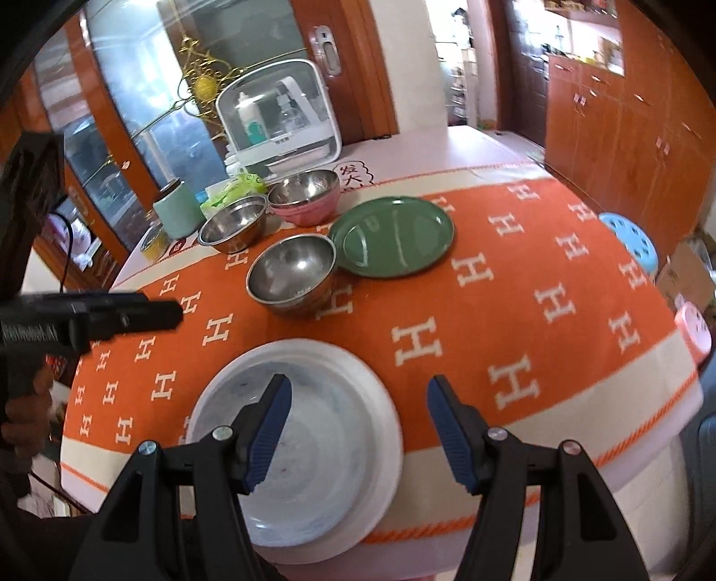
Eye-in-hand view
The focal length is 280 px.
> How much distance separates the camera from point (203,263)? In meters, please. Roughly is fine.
0.46 m
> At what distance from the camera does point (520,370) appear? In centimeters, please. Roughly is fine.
22 cm
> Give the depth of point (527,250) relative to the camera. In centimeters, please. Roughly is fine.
31 cm
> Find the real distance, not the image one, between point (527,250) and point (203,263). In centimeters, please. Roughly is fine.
54 cm
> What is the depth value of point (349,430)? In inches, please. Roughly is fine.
9 in
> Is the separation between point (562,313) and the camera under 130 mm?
No
